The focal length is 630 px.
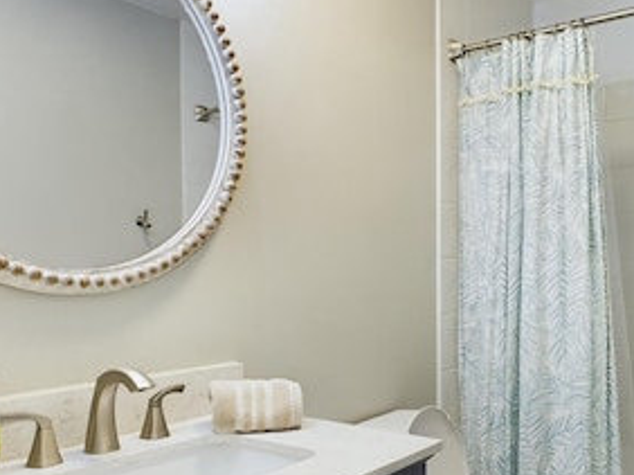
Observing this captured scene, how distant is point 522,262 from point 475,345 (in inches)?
12.8

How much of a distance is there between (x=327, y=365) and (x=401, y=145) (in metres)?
0.76

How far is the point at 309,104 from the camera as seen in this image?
1.75 m

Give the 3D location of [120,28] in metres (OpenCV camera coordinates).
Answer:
(-0.38, -0.42, 1.39)

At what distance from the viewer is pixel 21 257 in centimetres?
121

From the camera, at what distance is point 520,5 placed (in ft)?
8.89

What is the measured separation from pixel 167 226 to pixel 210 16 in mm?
477

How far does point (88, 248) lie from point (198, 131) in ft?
1.19

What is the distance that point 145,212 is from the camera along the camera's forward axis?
1388mm

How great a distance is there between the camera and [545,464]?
6.09 feet

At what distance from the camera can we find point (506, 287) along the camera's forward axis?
2.02m

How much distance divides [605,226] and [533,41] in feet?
2.11

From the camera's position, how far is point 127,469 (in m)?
1.16

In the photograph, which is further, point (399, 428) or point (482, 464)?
point (482, 464)

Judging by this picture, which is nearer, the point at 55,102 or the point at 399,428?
the point at 55,102

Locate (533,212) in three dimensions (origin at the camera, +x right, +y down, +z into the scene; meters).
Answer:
(0.71, -0.08, 1.98)

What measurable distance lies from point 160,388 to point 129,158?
1.55 feet

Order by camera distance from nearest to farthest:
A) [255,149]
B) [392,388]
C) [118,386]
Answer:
[118,386] → [255,149] → [392,388]

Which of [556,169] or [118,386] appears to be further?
[556,169]

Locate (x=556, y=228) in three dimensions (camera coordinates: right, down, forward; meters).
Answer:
(0.76, -0.03, 1.92)

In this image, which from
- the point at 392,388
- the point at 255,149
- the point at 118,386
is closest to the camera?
the point at 118,386

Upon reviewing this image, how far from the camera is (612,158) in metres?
2.59

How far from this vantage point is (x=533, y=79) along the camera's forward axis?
2.01m
